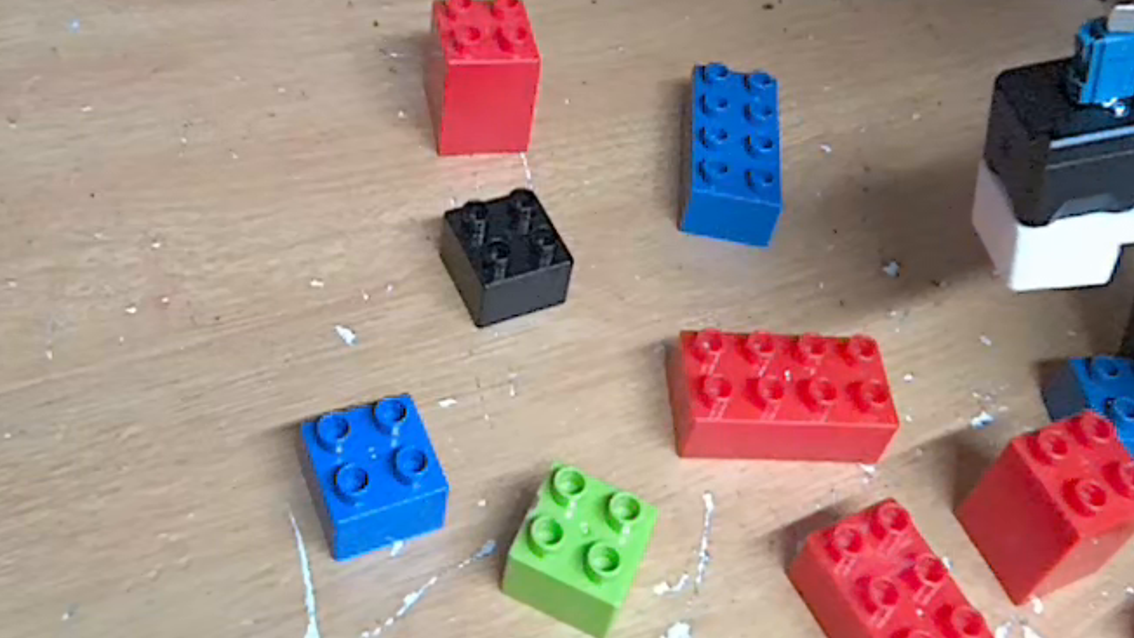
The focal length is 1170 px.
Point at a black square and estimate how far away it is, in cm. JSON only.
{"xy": [503, 247], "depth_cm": 35.8}
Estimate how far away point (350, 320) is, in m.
0.36
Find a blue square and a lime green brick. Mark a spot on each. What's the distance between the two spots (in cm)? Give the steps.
Blue square: at (376, 465), depth ≈ 31.2 cm
Lime green brick: at (583, 538), depth ≈ 30.9 cm
Gap in the image plane ≈ 5.8 cm
Depth gap = 31.2 − 30.9 = 0.3 cm
Total distance = √(gap in the image plane² + depth gap²) = √(5.8² + 0.3²) = 5.8 cm
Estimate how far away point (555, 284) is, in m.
0.36
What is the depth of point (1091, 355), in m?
0.37
